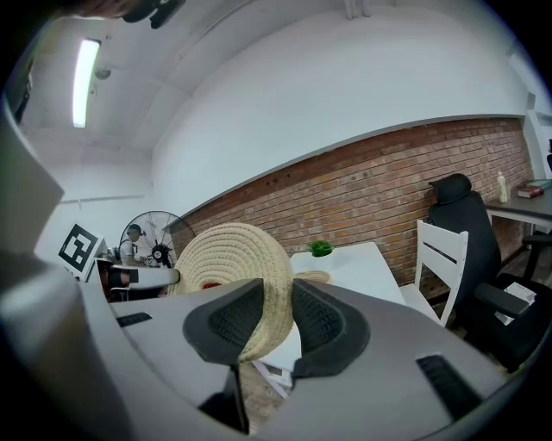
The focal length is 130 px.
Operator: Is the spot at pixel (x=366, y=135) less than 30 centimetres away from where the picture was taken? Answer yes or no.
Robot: no
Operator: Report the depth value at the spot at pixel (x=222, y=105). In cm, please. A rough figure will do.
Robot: roughly 105 centimetres
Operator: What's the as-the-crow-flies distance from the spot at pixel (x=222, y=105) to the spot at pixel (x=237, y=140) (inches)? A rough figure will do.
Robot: roughly 22 inches
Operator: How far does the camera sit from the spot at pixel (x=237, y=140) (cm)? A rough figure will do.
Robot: roughly 101 centimetres
